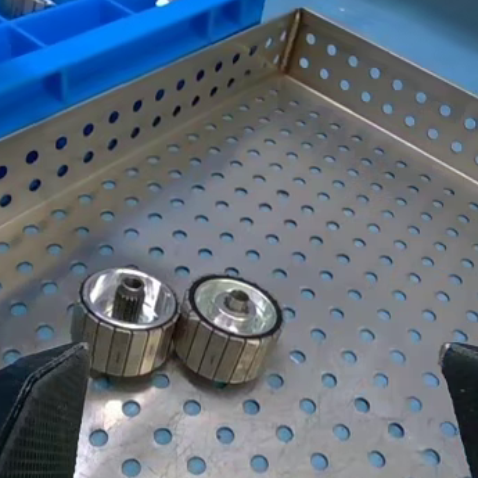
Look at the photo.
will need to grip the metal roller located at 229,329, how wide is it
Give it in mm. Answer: 33 millimeters
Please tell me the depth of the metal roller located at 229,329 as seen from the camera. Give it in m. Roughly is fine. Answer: 0.18 meters
